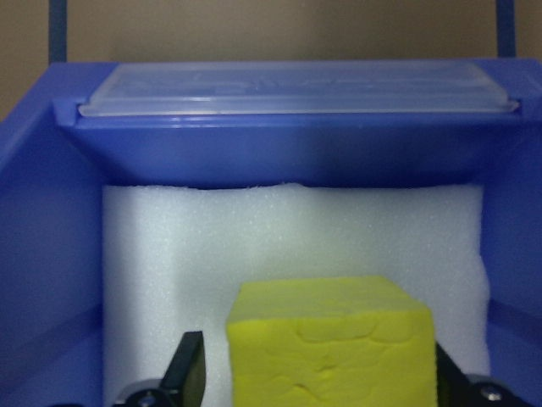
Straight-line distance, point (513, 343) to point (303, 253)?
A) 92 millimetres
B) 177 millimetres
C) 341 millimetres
A)
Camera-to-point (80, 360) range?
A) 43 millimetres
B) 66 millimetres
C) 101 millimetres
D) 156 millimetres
D)
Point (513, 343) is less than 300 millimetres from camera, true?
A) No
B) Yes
B)
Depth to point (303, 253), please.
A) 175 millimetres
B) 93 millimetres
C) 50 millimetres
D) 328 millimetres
A)
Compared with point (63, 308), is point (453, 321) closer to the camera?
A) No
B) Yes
A)
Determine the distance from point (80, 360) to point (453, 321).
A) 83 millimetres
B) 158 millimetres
B)
